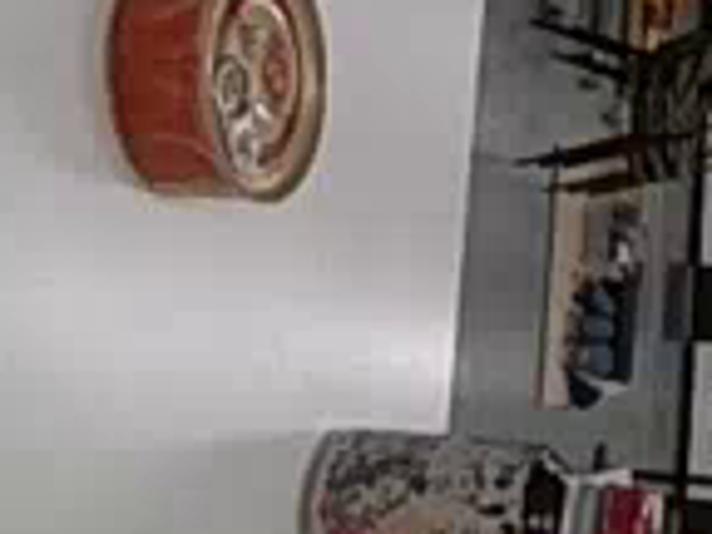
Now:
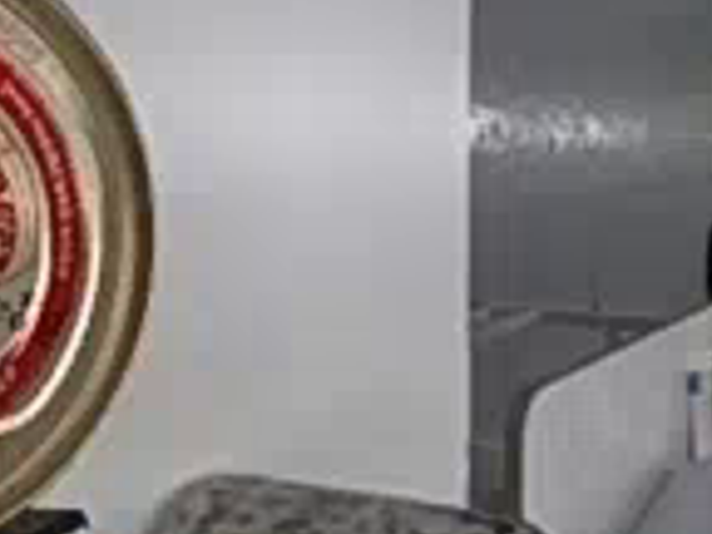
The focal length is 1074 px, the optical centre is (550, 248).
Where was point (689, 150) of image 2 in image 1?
[507, 387]
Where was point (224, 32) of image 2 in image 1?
[373, 163]
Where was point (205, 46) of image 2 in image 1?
[366, 169]
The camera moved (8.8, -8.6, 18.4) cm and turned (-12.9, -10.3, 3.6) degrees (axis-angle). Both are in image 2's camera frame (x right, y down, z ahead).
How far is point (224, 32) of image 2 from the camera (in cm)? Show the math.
In image 1: (373, 163)
Lens distortion: small
Without the rotation = (373, 163) rotated by (12.9, 10.3, -3.6) degrees = (552, -81)
Shift in x = 552 - 224 = 328 px
Pixels from centre = 552 - 550 = 2 px
Depth = (focal length * move right - pixels from centre * move ahead) / shift = (1074 * 8.8 - 2 * 18.4) / 328 = (9451.2 - 36.8) / 328 = 9414.4 / 328 = 28.7 cm
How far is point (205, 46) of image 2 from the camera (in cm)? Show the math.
In image 1: (366, 169)
Lens distortion: small
Without the rotation = (366, 169) rotated by (12.9, 10.3, -3.6) degrees = (545, -74)
Shift in x = 545 - 205 = 340 px
Pixels from centre = 545 - 550 = -5 px
Depth = (focal length * move right - pixels from centre * move ahead) / shift = (1074 * 8.8 - (-5) * 18.4) / 340 = (9451.2 - (-92)) / 340 = 9543.2 / 340 = 28.1 cm
